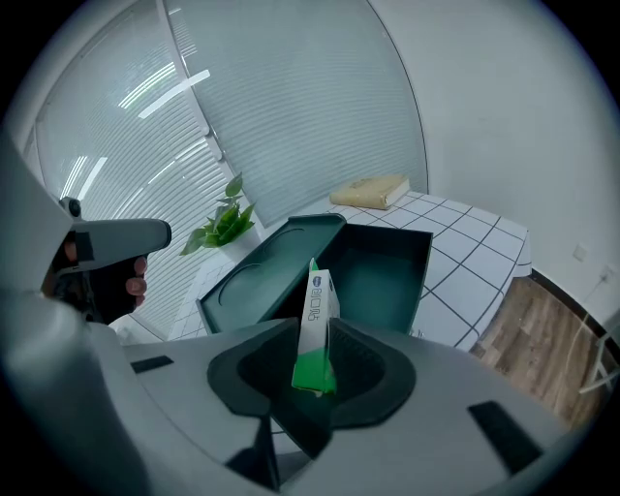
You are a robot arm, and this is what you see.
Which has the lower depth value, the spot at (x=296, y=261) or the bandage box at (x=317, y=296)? the bandage box at (x=317, y=296)
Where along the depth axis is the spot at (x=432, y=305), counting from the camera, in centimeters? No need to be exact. Somewhere near 14 cm.
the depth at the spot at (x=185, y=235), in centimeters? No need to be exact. 52 cm or so.
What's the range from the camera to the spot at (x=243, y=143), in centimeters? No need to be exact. Roughly 45 cm from the viewpoint.
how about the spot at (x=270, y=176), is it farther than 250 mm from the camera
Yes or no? Yes
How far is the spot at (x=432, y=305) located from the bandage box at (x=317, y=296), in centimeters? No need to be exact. Approximately 14 cm.
